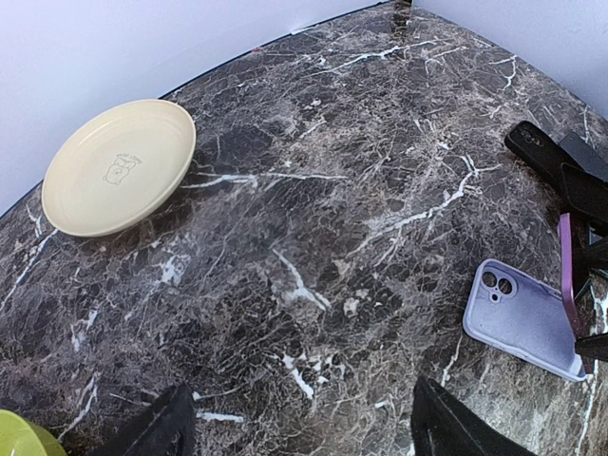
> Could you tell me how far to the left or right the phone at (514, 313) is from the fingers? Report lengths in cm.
right: 19.3
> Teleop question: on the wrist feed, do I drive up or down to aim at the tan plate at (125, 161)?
up
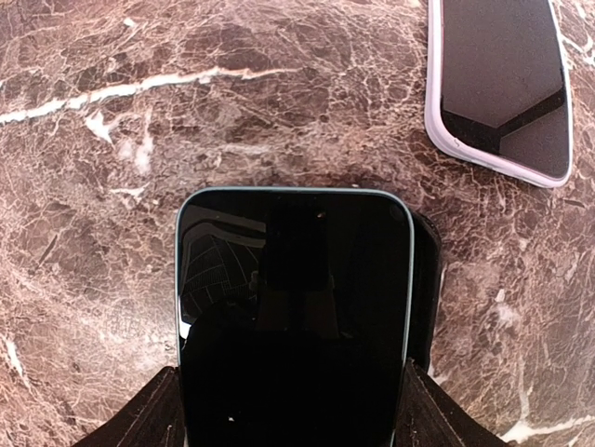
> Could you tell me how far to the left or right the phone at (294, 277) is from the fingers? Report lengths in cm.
right: 0.1
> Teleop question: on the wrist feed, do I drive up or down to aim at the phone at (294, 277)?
up
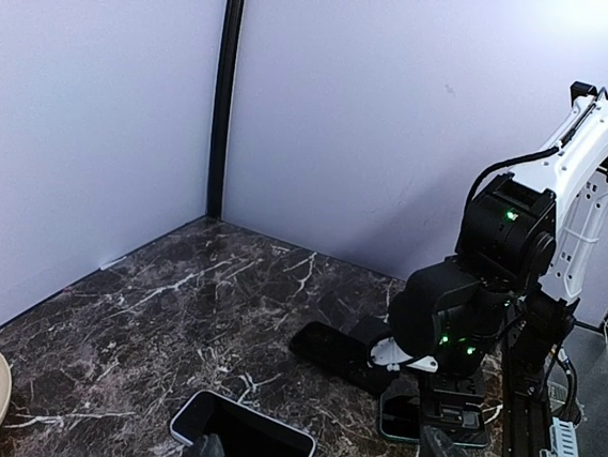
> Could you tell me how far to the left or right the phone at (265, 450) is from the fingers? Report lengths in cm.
left: 5.4
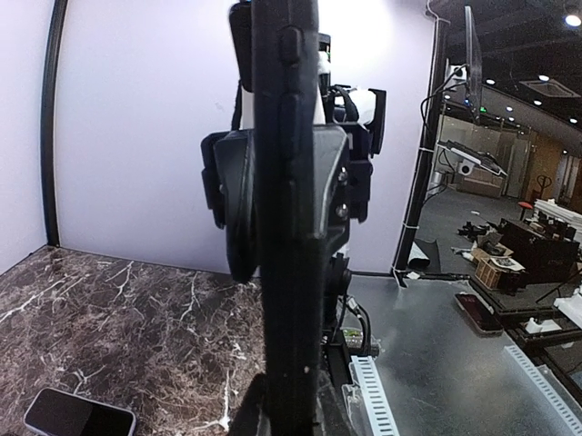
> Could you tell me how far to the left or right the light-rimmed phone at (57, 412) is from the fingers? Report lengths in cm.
left: 29.6
